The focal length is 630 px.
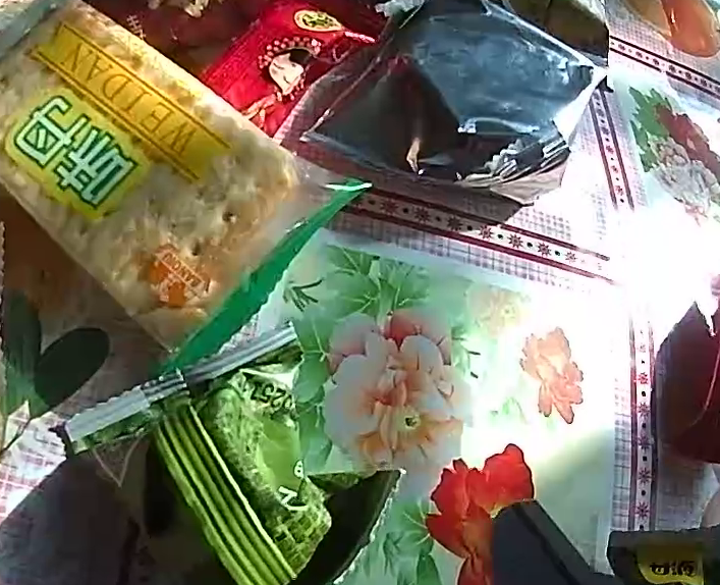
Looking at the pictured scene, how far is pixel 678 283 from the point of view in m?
0.190

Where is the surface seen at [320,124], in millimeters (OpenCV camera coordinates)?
(-9, -45, 163)

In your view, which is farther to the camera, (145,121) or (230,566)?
(145,121)

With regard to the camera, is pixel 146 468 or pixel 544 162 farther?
pixel 544 162

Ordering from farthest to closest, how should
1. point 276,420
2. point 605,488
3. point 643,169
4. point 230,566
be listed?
point 643,169 → point 605,488 → point 276,420 → point 230,566

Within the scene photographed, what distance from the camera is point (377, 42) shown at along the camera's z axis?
0.166 m

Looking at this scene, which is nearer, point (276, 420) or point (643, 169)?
point (276, 420)

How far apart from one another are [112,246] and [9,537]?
6.5 centimetres

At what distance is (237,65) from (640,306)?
13.4 cm

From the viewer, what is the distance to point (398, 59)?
0.547 feet

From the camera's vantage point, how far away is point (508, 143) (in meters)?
0.161

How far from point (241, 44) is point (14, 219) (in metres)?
0.073

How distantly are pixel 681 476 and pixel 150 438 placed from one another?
14.5cm

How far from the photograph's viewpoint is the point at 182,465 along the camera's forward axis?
3.82 inches

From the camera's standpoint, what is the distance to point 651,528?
149 mm

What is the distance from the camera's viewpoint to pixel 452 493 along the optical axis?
13.7 cm

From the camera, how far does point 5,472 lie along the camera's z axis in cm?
11.1

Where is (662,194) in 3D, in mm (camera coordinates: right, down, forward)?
(111, -36, 207)

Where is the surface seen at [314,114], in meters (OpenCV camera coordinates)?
(-0.011, -0.048, 0.165)

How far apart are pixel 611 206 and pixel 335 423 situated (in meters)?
0.121

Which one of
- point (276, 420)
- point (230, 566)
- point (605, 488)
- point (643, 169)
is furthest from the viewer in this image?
point (643, 169)

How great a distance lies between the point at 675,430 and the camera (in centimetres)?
16.4

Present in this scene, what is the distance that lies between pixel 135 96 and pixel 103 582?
0.105 metres
